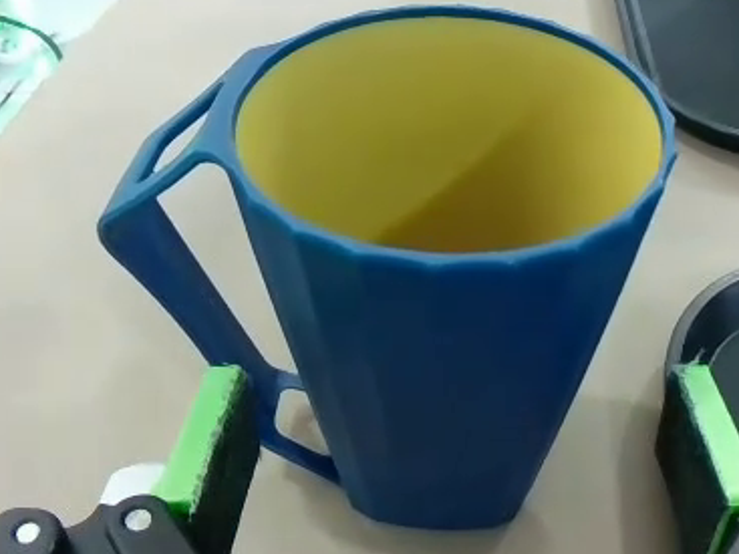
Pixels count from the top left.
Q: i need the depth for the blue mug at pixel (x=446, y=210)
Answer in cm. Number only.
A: 18.3
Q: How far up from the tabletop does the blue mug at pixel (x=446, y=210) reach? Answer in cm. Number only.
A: 12.1
